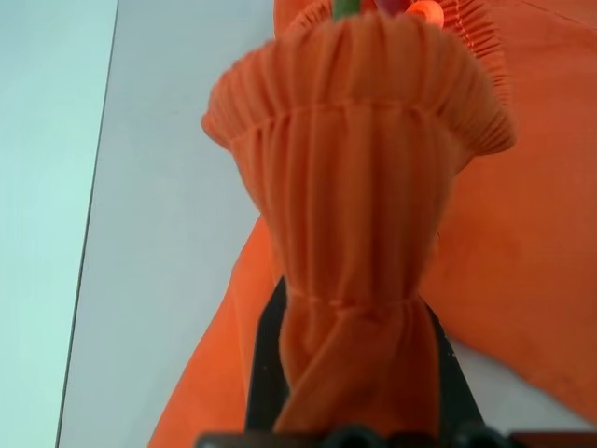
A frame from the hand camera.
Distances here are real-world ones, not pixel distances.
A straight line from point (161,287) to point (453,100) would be 22.6cm long.
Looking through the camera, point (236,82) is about 7.4cm away.
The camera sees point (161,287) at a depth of 24.8cm.
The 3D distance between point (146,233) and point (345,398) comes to 24.3cm.
